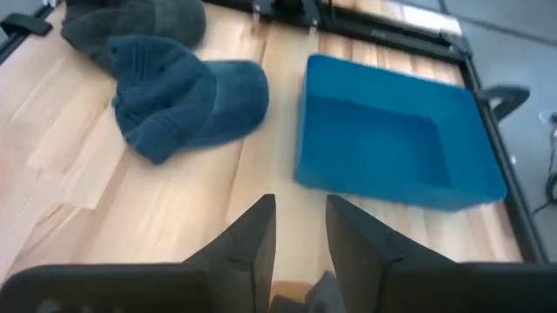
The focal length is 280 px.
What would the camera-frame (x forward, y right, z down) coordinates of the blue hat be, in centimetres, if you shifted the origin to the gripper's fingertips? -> (23.2, -11.9, -9.4)
